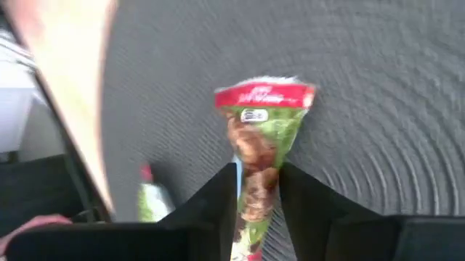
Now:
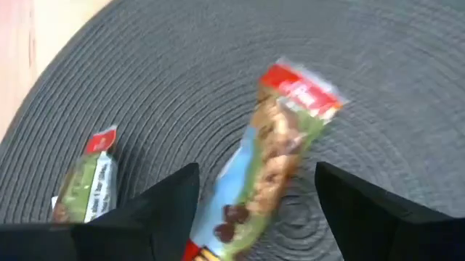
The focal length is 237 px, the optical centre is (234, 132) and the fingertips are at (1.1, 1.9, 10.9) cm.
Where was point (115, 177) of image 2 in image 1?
[168, 194]
